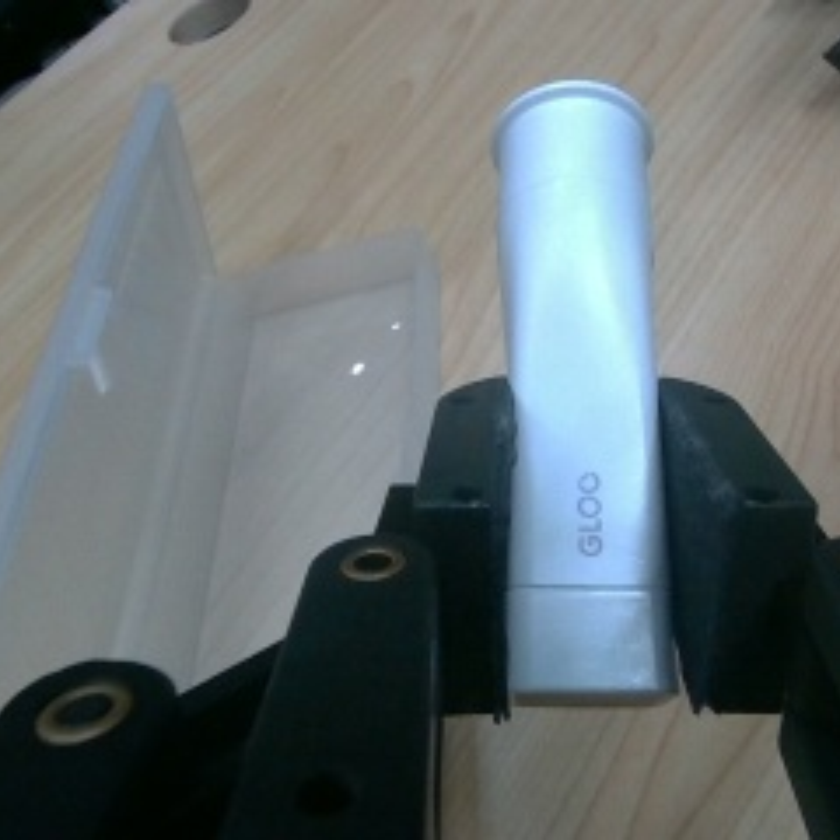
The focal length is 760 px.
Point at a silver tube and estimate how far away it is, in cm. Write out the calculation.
Location: (575, 351)
Edges: (513, 393), (657, 390)
Apparent span = √((657 − 513)² + (393 − 390)²) = 144 px
Actual span ≈ 1.9 cm
Depth = focal length × actual span / apparent span = 760 × 1.9 / 144 = 10.0 cm
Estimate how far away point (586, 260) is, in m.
0.105
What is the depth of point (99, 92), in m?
0.394
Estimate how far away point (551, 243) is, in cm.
10.7
